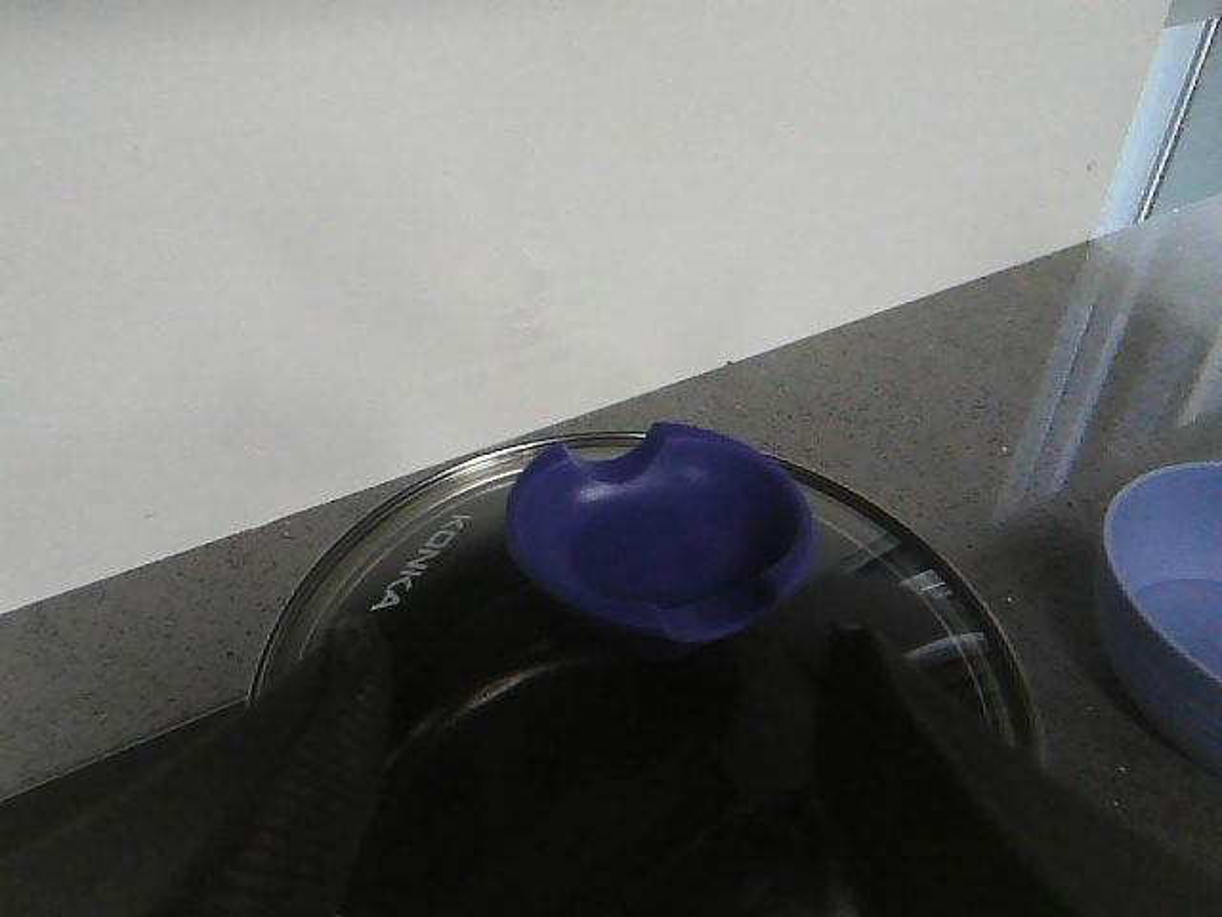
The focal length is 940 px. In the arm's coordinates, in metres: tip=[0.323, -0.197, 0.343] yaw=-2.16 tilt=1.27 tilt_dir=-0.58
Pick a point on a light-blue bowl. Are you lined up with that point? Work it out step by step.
Light-blue bowl: pixel (1159, 572)
Going straight down, the gripper lands: below the image
Error right in the image: about 0.250 m
Error up in the image: about 0.224 m
Image right, in the arm's axes = (cos(yaw), sin(yaw)) = (cos(-2.16), sin(-2.16)) = (-0.556, -0.831)
Image up, in the arm's axes = (-sin(yaw), cos(yaw)) = (0.831, -0.556)
Move = error right * image right + error up * image up = 0.250 * (-0.556, -0.831) + 0.224 * (0.831, -0.556) = (0.047, -0.332) m
New position = tip + move = (0.323, -0.197) + (0.047, -0.332) = (0.370, -0.529) m
Length of the move = sqrt(0.047^2 + (-0.332)^2) = 0.335 m
Lined up (within 0.02 m)? 0.335 >= 0.02, so no
